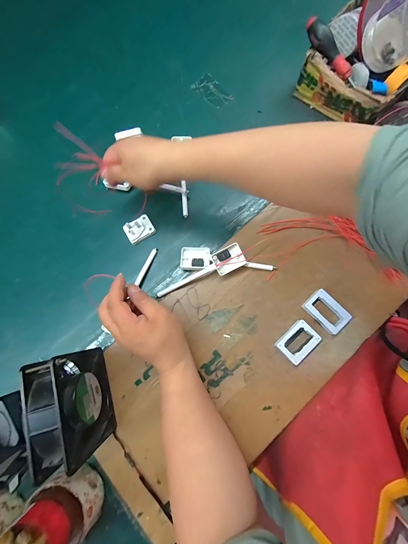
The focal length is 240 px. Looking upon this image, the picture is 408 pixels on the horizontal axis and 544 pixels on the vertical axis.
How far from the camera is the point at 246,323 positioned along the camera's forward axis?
378 millimetres

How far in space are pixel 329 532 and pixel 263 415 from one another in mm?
150

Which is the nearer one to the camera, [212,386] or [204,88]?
[212,386]

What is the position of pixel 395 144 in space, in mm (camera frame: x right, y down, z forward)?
(169, -112, 209)

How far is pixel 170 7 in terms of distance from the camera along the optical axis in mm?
579

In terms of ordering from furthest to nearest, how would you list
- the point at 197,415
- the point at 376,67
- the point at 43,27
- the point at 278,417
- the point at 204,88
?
the point at 43,27
the point at 204,88
the point at 376,67
the point at 278,417
the point at 197,415

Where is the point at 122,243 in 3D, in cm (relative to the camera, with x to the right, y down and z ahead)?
(-14.3, -5.1, 41.7)

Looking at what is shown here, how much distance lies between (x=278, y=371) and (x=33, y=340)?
1.336ft

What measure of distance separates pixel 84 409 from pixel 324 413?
29.6 cm

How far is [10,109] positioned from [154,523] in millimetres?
870

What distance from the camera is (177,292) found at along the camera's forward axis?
393 mm

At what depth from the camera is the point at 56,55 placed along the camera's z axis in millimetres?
594

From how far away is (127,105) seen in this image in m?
0.475

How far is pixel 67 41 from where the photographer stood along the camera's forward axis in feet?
1.943

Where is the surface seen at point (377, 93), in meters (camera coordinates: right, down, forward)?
(0.276, -0.284, 0.377)

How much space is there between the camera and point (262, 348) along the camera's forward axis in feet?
1.207

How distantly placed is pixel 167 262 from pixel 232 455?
11.33 inches

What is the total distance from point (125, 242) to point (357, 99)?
17.96 inches

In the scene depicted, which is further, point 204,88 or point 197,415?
point 204,88

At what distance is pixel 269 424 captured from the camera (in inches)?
13.46

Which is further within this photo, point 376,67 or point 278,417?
point 376,67

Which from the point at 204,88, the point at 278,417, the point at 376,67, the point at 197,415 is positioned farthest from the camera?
the point at 204,88

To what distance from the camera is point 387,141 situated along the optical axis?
21.1cm
